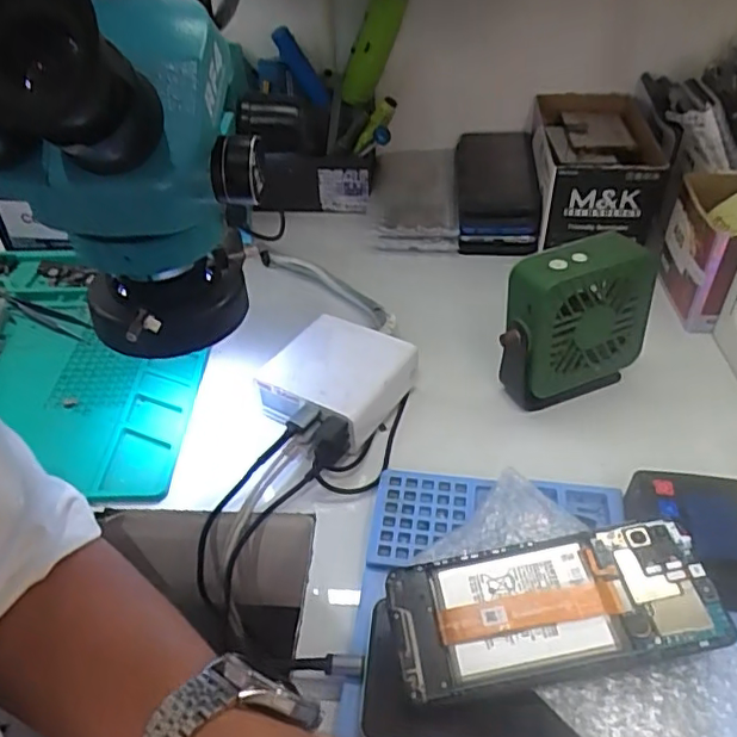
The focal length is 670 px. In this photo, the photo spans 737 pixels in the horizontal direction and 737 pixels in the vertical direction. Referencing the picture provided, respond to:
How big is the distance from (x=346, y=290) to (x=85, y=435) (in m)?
0.245

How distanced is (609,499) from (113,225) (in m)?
0.320

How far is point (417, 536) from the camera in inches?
15.55

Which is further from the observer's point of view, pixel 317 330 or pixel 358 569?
pixel 317 330

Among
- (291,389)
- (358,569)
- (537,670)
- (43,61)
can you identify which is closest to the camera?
(43,61)

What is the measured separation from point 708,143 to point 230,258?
0.403m

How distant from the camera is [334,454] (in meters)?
0.436

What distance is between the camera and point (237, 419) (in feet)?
1.932

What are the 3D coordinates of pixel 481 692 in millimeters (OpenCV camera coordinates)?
(53, 153, 315)

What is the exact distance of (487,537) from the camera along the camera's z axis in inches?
14.68

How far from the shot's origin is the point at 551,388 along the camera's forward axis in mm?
469

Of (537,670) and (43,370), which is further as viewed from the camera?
(43,370)

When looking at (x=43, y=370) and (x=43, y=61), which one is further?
(x=43, y=370)

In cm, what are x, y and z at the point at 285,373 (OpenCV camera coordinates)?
(-5.7, 0.4, 46.2)

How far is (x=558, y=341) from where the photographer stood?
44.6 cm

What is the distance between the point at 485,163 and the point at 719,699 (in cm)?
56.4

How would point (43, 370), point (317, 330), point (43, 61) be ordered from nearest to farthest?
point (43, 61)
point (317, 330)
point (43, 370)

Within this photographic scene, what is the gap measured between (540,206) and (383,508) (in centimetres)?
33.9

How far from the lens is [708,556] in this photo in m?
0.349

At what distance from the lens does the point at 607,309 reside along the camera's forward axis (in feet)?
1.468

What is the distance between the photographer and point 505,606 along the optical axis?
13.19 inches

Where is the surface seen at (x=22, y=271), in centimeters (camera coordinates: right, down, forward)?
(-33.8, -9.5, 65.0)

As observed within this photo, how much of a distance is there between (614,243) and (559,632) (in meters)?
0.259
